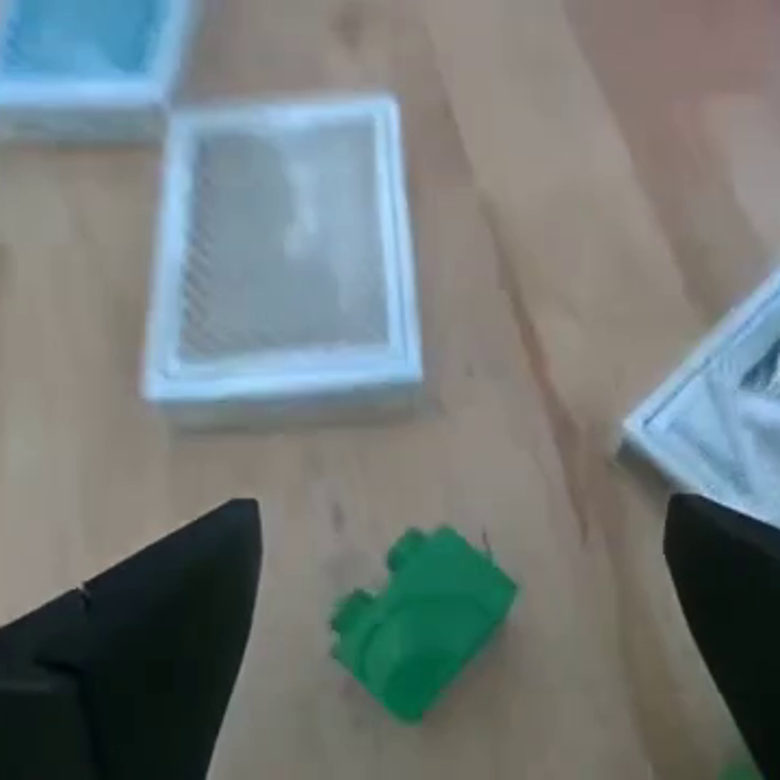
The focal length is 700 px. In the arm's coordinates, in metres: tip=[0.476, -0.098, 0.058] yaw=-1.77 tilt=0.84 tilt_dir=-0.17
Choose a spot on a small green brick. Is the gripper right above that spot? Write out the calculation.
Small green brick: at (414, 629)
Going straight down, the gripper lands at: (452, 563)
Error right in the image ≈ -0.008 m
Error up in the image ≈ -0.013 m
Image right, in the arm's axes = (cos(yaw), sin(yaw)) = (cos(-1.77), sin(-1.77)) = (-0.198, -0.980)
Image up, in the arm's axes = (-sin(yaw), cos(yaw)) = (0.980, -0.198)
Move = error right × image right + error up × image up = -0.008 × (-0.198, -0.980) + (-0.013) × (0.980, -0.198) = (-0.011, 0.010) m
Target = tip + move = (0.476, -0.098) + (-0.011, 0.010) = (0.465, -0.088) m
Distance to move = √((-0.011)² + 0.010²) = 0.015 m
Lined up (within 0.02 m)? 0.015 < 0.02, so yes
